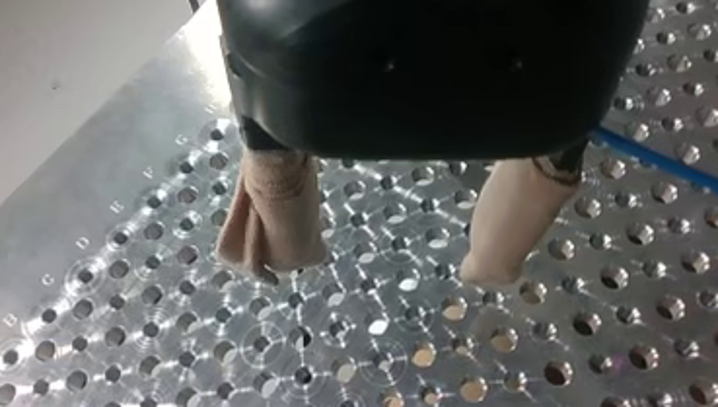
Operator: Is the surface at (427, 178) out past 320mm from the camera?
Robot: No
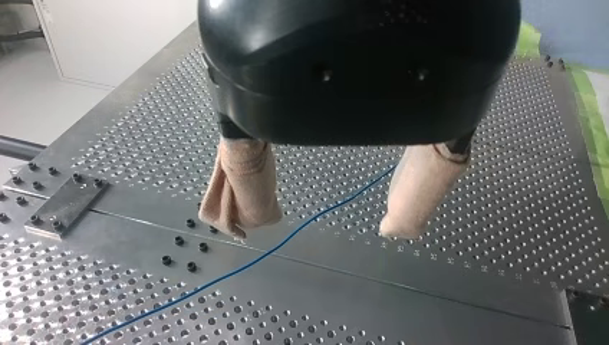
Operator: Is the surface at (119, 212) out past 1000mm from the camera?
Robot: No
